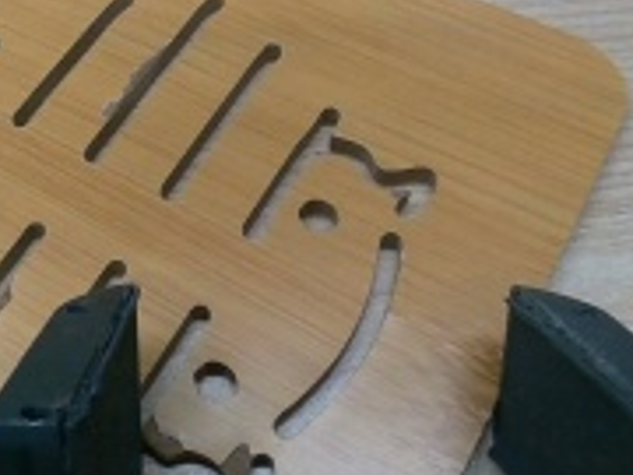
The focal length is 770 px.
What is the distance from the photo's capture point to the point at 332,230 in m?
0.124

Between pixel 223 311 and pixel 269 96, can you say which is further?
pixel 269 96

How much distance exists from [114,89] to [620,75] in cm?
8.9

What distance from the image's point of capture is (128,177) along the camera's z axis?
0.126m

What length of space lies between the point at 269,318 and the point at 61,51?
0.214ft

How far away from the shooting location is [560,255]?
124 millimetres

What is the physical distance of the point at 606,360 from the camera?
0.075 m

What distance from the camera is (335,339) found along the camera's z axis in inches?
4.50

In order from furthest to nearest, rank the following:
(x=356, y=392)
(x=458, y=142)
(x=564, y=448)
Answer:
(x=458, y=142), (x=356, y=392), (x=564, y=448)

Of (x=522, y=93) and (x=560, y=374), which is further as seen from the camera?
(x=522, y=93)

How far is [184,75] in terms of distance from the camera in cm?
13.8

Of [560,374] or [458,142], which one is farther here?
[458,142]

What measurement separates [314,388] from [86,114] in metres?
0.063

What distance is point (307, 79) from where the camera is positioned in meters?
0.138

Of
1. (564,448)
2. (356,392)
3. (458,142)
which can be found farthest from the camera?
(458,142)

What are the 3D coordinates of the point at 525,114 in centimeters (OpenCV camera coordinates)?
(3.5, -2.1, 13.6)

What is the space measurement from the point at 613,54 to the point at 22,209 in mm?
107

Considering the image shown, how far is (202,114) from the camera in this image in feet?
0.437

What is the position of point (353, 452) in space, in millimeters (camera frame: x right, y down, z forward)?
(5, 30, 106)

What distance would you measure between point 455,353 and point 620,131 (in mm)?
52

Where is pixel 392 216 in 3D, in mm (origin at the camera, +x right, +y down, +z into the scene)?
(12, -3, 125)

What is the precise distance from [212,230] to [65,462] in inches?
2.51

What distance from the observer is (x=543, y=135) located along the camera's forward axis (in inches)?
5.26
